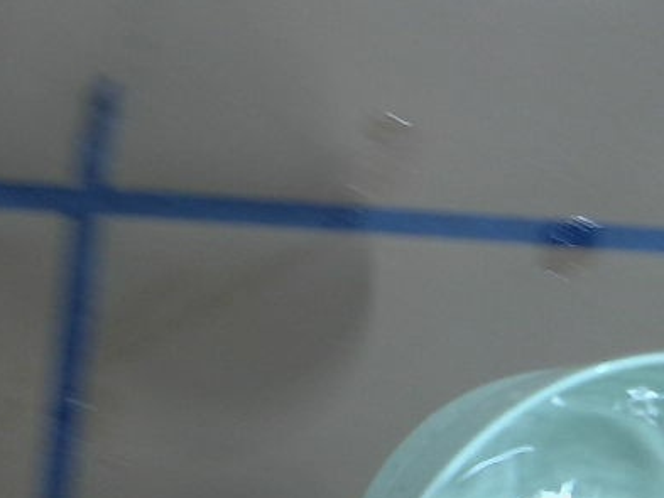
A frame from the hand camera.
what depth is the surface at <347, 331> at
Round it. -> 28 cm
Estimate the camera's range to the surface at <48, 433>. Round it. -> 26 cm
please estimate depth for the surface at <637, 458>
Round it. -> 20 cm
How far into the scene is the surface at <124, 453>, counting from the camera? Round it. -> 26 cm
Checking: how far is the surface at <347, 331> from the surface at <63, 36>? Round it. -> 14 cm
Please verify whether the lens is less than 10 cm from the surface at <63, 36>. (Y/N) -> N
